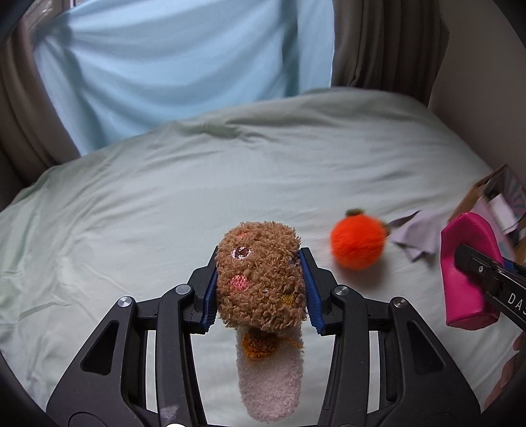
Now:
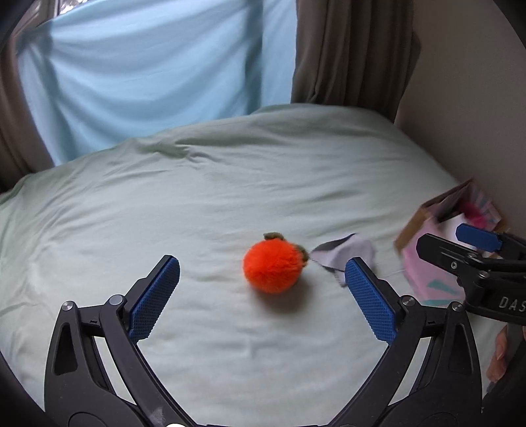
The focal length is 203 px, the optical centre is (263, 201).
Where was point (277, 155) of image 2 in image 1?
[333, 136]
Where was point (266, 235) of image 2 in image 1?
[349, 212]
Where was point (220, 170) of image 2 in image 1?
[280, 150]
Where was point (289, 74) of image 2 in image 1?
[326, 58]
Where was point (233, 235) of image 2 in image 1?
[308, 215]
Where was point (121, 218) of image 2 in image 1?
[173, 202]
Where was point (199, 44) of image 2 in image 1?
[234, 28]
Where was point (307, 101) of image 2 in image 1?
[348, 84]
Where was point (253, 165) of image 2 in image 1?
[312, 144]
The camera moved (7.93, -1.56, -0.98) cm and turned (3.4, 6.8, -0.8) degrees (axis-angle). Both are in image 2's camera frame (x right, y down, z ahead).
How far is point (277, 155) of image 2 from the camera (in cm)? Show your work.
Match in image 1: (333, 136)
Lens distortion: too large to triangulate
Estimated depth ≈ 47.4 cm
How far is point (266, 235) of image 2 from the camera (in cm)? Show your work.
Match in image 1: (349, 212)
Lens distortion: too large to triangulate
Estimated depth ≈ 27.4 cm
